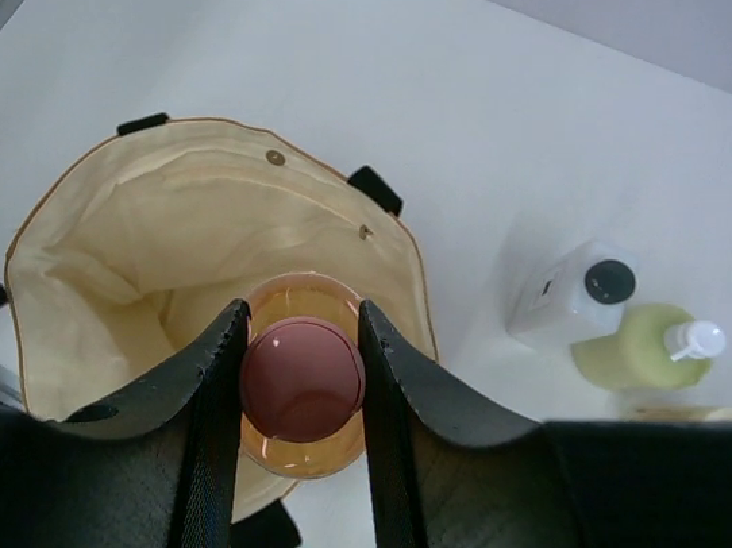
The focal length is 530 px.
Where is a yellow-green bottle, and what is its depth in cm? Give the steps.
Position in the image: (659, 348)
Opposite edges: (647, 304), (649, 386)
Span in pixels = sqrt((649 - 647)**2 + (386 - 304)**2) = 82 px
Actual span ~ 7.3 cm
Depth = focal length * actual span / span in pixels = 530 * 7.3 / 82 = 47.2 cm
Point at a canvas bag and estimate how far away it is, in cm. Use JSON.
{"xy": [178, 213], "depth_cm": 45.2}
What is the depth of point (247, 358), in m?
0.12
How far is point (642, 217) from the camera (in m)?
0.62
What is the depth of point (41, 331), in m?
0.34
